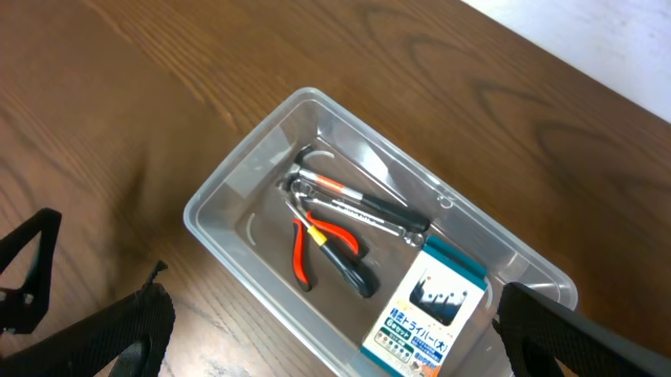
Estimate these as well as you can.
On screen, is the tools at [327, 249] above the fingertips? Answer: yes
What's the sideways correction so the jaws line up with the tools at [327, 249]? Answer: left 0.007m
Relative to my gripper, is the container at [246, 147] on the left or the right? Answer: left
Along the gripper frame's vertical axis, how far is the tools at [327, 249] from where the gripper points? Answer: down 0.155m
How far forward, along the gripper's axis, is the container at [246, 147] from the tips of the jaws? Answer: 0.228m
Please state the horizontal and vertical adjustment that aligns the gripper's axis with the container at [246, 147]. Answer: left 0.080m and down 0.025m
